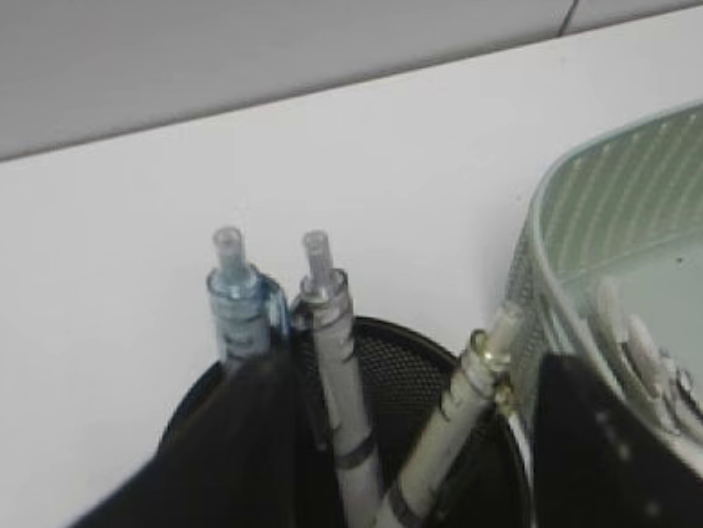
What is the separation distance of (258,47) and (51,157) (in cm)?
8.6

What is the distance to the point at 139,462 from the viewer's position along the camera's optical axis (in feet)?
0.95

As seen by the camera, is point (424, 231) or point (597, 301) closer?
point (597, 301)

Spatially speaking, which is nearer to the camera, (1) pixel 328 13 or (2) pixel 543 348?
(2) pixel 543 348

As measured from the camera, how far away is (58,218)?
0.32 metres

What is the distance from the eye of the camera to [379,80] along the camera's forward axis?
370mm

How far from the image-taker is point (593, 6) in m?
0.38

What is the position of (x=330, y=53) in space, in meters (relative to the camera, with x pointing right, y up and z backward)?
(-0.008, 0.083, -0.344)

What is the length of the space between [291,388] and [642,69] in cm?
32.3

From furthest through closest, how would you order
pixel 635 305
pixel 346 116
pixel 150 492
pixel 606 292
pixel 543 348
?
pixel 346 116 > pixel 635 305 > pixel 606 292 > pixel 543 348 > pixel 150 492

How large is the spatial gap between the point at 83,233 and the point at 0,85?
5.8cm

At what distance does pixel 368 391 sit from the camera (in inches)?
8.48

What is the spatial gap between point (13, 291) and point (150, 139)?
0.07 meters

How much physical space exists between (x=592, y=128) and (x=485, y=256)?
0.264ft

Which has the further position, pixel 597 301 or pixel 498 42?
pixel 498 42

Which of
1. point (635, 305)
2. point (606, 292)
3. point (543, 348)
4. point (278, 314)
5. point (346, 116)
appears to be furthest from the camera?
point (346, 116)

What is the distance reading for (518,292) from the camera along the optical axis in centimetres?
25.3

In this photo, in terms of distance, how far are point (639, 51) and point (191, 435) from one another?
349mm

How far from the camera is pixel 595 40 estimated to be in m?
0.39

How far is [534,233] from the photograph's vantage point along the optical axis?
9.06 inches

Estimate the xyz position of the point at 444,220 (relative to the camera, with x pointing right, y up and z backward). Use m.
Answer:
(0.036, 0.017, -0.341)

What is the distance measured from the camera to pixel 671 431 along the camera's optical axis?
29.9cm

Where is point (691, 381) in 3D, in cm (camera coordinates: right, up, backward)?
(11.3, -3.9, -29.6)
